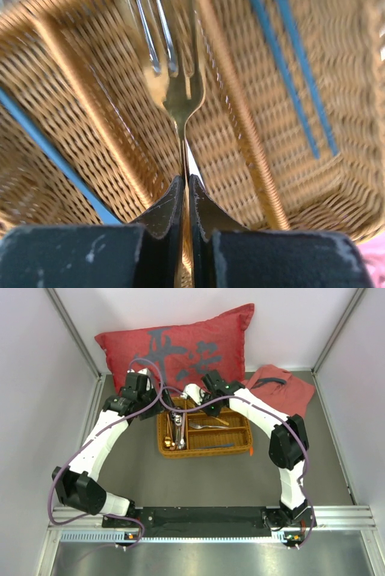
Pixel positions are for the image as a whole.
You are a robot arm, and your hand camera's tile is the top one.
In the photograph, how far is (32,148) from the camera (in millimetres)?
192

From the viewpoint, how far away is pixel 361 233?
0.21 meters

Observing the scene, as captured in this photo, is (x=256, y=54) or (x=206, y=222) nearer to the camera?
(x=206, y=222)

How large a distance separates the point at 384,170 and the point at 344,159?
0.150 ft

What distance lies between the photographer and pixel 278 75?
19.8 cm

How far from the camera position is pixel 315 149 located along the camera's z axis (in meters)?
0.23

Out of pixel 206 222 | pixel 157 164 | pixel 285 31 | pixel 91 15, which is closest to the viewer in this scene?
pixel 206 222

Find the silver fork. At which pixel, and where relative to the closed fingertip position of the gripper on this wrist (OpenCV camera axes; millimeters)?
(151, 48), offset (-26, -91, 23)

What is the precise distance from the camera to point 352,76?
17.4 centimetres

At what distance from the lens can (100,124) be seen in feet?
0.46

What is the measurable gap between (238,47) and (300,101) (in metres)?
0.07

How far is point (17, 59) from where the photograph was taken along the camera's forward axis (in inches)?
6.54

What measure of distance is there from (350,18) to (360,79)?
44mm

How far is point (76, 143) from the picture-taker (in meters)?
0.20

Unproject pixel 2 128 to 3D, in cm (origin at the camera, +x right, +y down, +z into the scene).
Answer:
(-14.8, -1.4, 18.1)

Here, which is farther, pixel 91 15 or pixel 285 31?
pixel 285 31

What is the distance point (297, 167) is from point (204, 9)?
176 mm

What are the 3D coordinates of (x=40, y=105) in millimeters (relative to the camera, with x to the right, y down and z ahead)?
(-118, -31, 182)

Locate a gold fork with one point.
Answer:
(181, 99)
